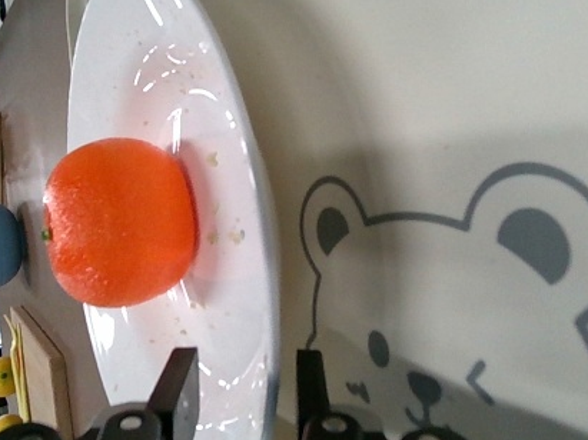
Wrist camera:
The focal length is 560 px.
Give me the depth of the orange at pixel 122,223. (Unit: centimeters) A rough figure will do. Close to 23 centimeters.
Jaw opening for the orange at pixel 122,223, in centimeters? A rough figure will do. Probably around 7 centimeters.
